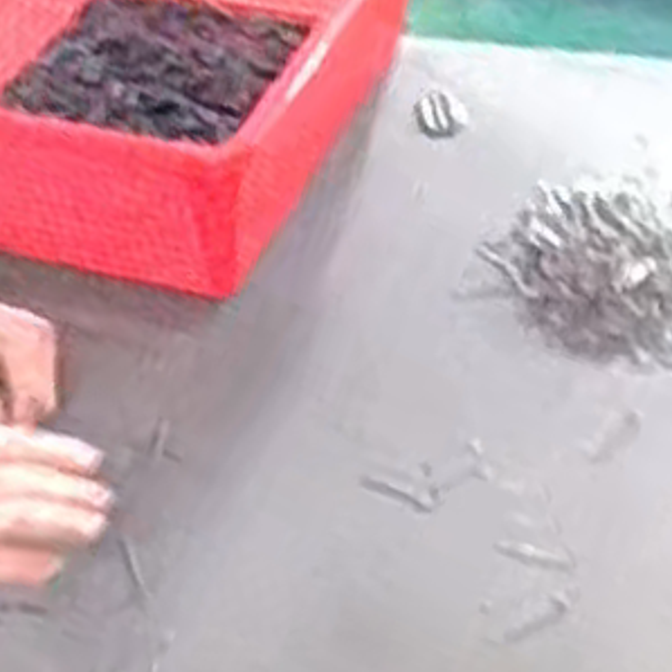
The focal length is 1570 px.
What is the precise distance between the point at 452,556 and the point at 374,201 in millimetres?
312

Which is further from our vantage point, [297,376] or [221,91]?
[221,91]

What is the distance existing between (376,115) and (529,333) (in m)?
0.25

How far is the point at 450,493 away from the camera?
841 millimetres

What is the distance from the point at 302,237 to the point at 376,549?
275mm

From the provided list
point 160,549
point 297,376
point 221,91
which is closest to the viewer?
point 160,549

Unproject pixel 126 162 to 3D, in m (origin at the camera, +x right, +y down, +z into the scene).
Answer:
(-0.120, -0.099, 0.935)

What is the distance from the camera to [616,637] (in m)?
0.76

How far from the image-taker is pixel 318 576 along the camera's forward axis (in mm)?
808

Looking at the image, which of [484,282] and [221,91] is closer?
[484,282]

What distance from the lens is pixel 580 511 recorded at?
82.4cm

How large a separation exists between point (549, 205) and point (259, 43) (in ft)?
0.92

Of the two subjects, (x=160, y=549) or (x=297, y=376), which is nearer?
(x=160, y=549)

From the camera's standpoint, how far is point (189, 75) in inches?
45.02

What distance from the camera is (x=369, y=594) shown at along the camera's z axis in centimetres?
79.5

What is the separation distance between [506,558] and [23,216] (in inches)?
15.07

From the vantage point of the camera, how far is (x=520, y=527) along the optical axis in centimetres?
82.0

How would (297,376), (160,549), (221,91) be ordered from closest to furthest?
(160,549)
(297,376)
(221,91)

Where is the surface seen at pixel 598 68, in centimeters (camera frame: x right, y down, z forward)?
(18.8, -19.0, 114.5)

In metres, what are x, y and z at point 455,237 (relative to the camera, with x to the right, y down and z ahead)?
(0.076, -0.062, 1.006)

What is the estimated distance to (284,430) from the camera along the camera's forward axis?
35.10 inches

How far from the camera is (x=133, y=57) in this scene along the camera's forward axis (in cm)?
114.0

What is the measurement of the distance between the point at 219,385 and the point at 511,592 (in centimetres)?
23.3
